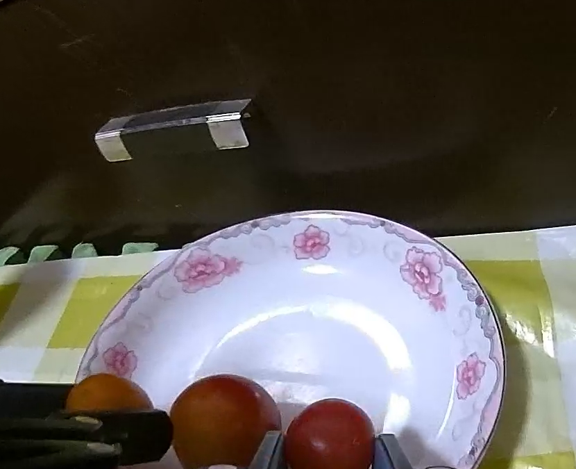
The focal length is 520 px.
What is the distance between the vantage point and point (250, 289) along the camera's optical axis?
0.270 meters

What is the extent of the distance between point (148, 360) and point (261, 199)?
0.112 m

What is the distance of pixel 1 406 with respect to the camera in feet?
0.513

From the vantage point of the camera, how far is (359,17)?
8.77 inches

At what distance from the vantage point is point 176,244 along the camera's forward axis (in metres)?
0.339

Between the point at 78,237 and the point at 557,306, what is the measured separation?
318mm

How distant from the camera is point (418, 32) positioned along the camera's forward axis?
8.66 inches

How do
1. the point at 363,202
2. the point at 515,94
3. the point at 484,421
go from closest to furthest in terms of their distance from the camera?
1. the point at 484,421
2. the point at 515,94
3. the point at 363,202

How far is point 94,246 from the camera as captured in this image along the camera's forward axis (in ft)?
1.192

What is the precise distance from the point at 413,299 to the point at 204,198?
0.143 meters

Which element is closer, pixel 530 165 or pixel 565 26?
pixel 565 26

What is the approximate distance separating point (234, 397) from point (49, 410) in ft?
0.236

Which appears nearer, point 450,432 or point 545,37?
point 450,432

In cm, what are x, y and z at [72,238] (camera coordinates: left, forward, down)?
(16.0, 36.3, -0.2)

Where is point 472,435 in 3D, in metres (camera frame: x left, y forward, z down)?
(-0.063, 0.159, 0.067)

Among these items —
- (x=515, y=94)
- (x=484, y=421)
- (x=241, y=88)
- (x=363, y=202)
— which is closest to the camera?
(x=484, y=421)

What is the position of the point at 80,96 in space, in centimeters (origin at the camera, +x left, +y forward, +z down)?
(12.3, 28.6, -8.6)

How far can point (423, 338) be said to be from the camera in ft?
0.723

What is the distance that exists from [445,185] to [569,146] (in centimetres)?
6.9

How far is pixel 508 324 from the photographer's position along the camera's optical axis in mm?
224

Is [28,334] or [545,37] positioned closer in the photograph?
[545,37]

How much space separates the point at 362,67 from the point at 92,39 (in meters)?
0.148

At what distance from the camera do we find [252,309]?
263 millimetres
